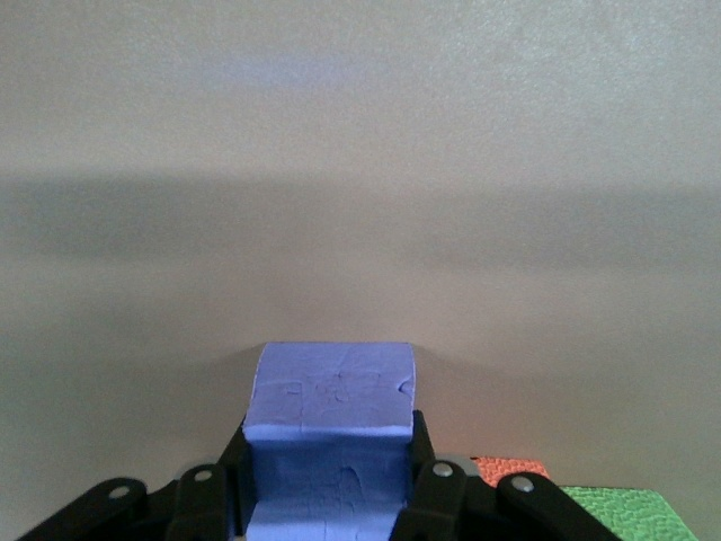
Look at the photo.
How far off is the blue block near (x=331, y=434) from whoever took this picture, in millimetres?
Around 131 mm.
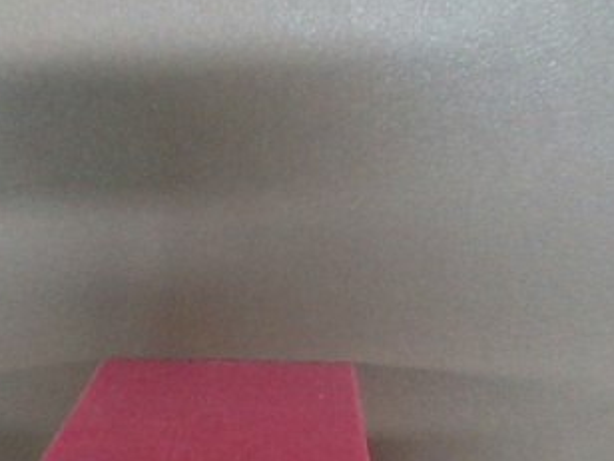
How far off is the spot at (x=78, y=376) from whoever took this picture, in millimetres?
Around 180 mm.
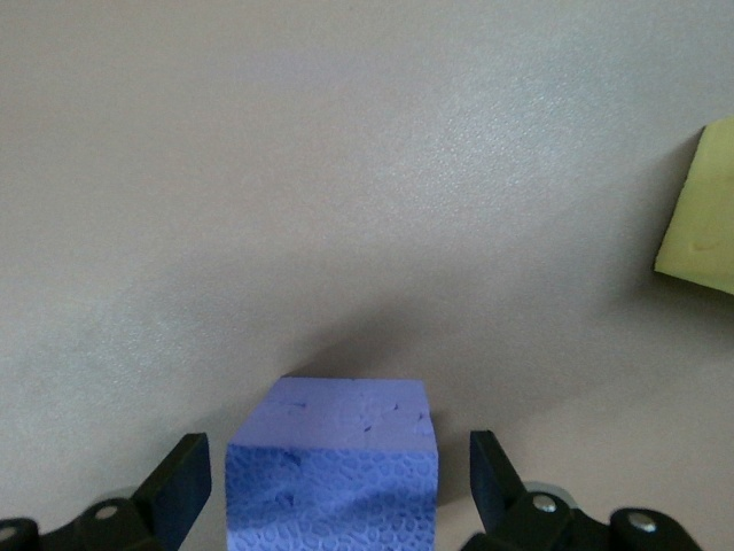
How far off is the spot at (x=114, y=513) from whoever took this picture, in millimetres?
Around 102 mm.
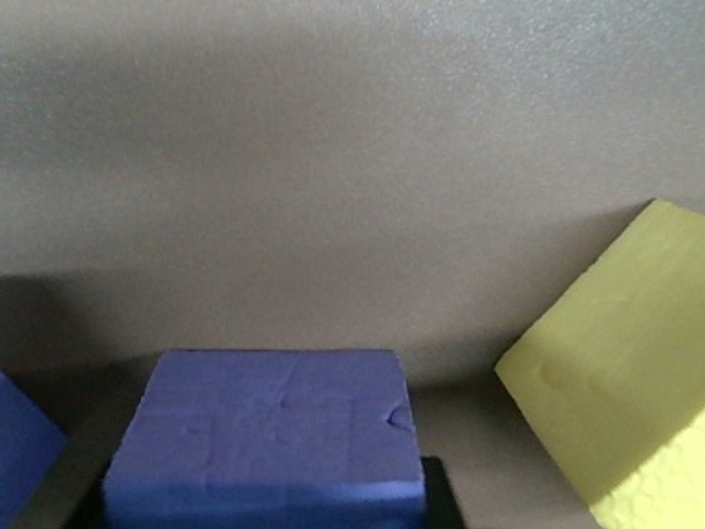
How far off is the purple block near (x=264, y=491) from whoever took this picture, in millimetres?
Around 128 mm.
